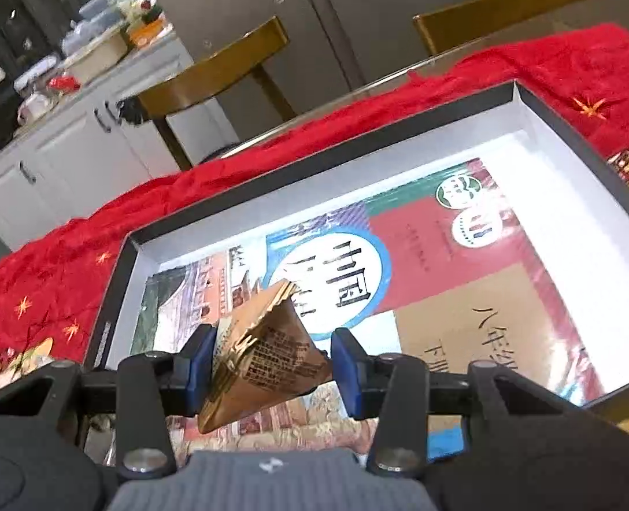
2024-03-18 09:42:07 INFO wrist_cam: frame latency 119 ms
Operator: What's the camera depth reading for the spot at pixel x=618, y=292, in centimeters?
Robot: 17.0
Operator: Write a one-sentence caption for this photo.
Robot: A robot gripper holds a brown printed packet above a white tray with a dark rim, set on a red cloth in a kitchen or dining area.
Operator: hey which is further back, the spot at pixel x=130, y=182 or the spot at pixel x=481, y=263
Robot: spot at pixel x=130, y=182
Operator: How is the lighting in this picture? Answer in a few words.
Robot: Bright and fairly even indoors.
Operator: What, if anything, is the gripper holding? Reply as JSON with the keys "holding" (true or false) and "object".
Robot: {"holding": true, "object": "brown wrapper or packet with dark printed text"}
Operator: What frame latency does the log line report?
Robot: The log line reports a frame latency of 119 ms.
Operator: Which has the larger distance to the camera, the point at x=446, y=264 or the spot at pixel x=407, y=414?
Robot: point at x=446, y=264
